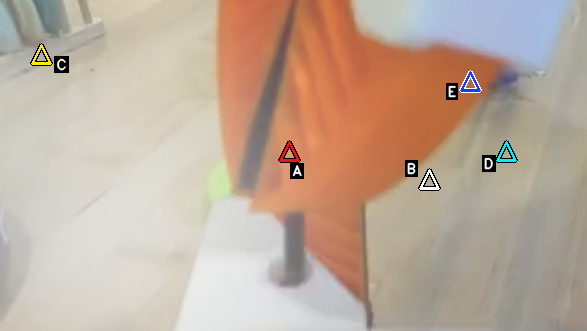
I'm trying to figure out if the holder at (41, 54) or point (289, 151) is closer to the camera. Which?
Point (289, 151) is closer to the camera.
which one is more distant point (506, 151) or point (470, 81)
Probably point (506, 151).
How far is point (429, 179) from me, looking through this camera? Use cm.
Around 43.4 centimeters.
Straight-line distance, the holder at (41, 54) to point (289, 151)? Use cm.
The distance is about 51.4 centimeters.
